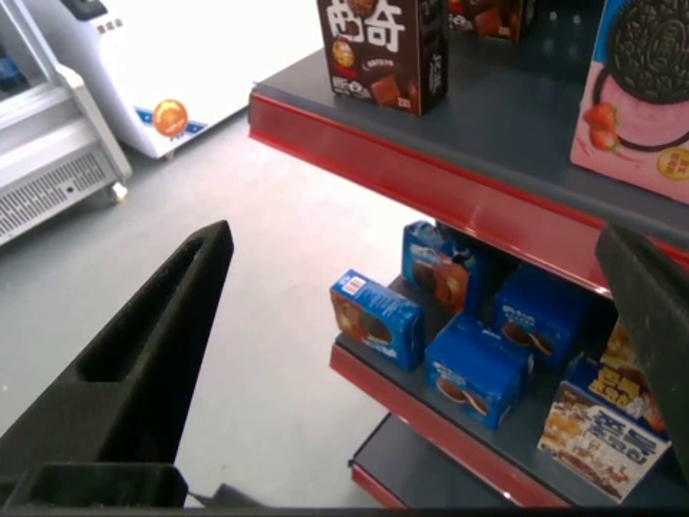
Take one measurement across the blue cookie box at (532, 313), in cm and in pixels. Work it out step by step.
True size ≈ 11.1 cm
Edge pixels: (497, 297), (578, 334)
Size in the image = √((578 − 497)² + (334 − 297)²) = 89 px
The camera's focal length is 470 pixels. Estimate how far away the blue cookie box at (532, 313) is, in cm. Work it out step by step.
Distance = focal length × true size / size in the image = 470 × 11.1 / 89 = 58.6 cm
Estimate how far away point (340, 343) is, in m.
0.697
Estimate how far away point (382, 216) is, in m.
1.597
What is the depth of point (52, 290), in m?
1.544
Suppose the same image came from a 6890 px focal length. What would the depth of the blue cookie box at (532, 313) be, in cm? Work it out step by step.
Distance = focal length × true size / size in the image = 6890 × 11.1 / 89 = 859.3 cm
